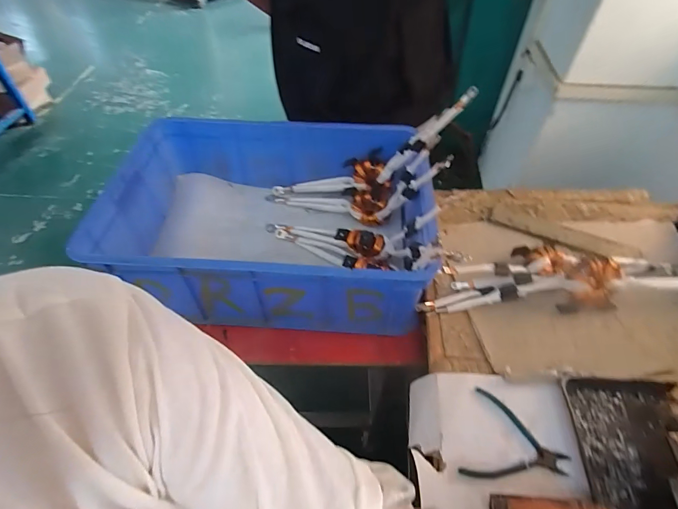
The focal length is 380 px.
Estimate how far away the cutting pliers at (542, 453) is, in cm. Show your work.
Edges: (457, 472), (566, 472)
Actual span across the line of sight ≈ 15.5 cm
Apparent span = 566 − 457 = 109 px
Distance = focal length × actual span / apparent span = 380 × 15.5 / 109 = 54.0 cm
